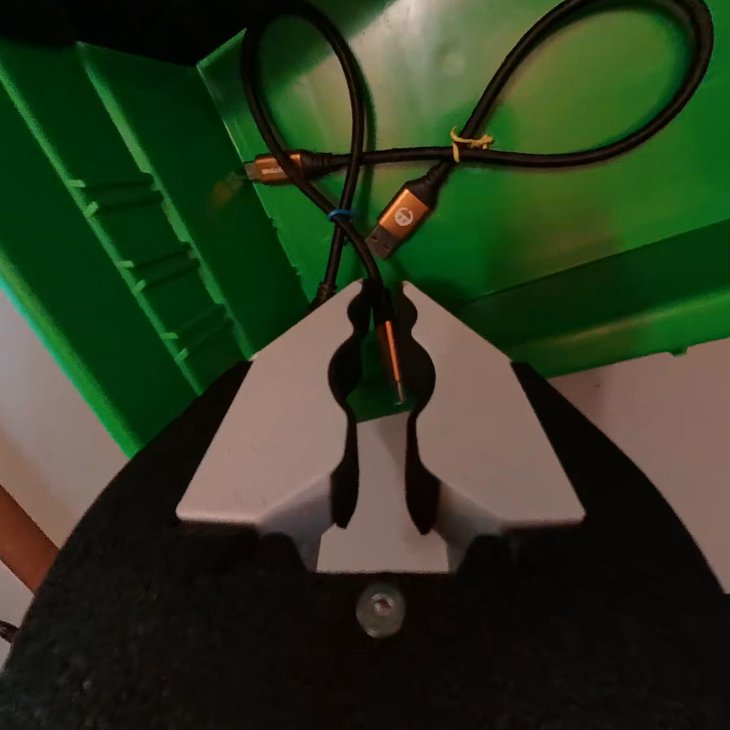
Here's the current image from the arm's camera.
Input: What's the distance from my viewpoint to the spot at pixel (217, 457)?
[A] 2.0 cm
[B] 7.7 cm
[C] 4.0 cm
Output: B
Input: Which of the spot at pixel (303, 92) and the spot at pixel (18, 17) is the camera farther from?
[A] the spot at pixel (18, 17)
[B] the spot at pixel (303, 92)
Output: B
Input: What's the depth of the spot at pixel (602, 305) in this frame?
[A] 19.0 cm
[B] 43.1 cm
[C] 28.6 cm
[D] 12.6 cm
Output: D
